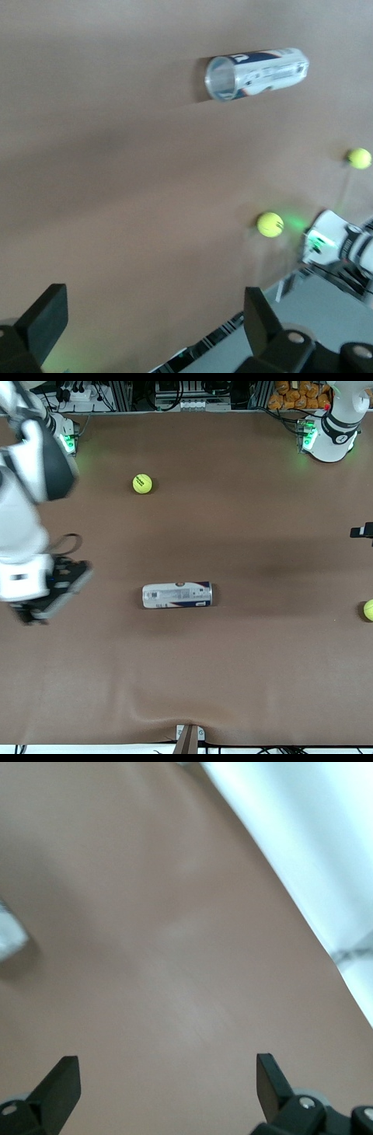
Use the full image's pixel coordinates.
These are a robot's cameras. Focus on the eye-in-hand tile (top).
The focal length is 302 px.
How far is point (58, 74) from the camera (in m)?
0.395
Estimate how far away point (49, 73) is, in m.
0.388
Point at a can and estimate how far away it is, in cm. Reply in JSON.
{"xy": [256, 73], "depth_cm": 52.1}
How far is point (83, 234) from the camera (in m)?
0.514
